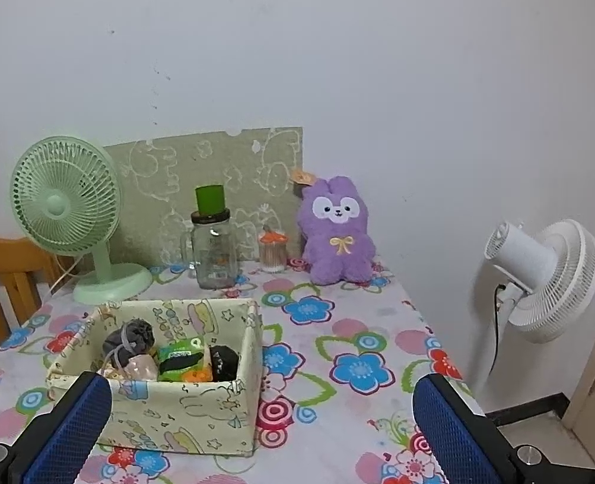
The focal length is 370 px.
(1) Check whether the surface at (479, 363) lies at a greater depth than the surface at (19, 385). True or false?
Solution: true
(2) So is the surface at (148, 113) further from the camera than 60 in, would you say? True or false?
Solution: false
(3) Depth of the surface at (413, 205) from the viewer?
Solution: around 31.5 in
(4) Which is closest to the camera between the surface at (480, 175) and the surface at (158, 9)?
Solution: the surface at (158, 9)
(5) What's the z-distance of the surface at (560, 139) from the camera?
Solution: around 30.5 in
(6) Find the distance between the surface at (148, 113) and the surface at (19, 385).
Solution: around 22.5 in
